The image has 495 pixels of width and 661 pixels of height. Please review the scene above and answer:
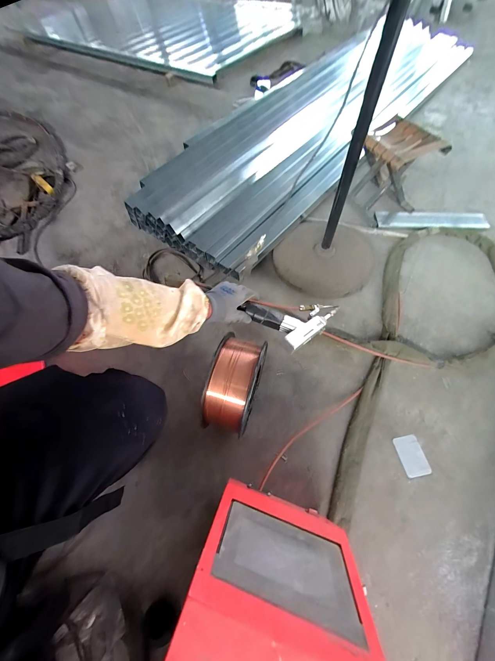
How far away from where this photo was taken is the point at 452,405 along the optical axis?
0.74 meters

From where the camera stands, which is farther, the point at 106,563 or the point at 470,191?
the point at 470,191

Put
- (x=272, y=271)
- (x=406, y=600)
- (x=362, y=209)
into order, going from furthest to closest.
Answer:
(x=362, y=209) > (x=272, y=271) > (x=406, y=600)

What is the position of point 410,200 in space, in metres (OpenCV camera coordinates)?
(0.802, -0.637, 1.212)

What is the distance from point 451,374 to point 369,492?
0.45 metres

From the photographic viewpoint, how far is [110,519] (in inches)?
24.86

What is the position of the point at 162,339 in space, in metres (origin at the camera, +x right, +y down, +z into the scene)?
(-0.158, 0.016, 0.456)

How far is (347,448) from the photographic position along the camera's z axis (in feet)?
2.24

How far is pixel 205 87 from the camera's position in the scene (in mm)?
1914

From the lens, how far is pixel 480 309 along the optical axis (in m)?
0.89

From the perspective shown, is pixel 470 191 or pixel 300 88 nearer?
pixel 470 191

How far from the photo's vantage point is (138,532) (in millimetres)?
626

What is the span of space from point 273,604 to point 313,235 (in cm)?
105.9

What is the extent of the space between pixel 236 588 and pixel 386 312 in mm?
872

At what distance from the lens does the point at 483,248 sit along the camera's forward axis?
103.8 cm

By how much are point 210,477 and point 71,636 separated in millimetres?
411

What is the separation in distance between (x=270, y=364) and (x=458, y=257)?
0.92 meters

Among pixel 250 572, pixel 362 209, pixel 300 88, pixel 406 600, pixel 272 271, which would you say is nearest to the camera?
pixel 250 572

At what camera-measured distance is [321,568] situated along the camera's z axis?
38.9 cm

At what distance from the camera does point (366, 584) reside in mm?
570

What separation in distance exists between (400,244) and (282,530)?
1.11 metres

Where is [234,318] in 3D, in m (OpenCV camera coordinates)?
(-0.032, -0.028, 0.584)
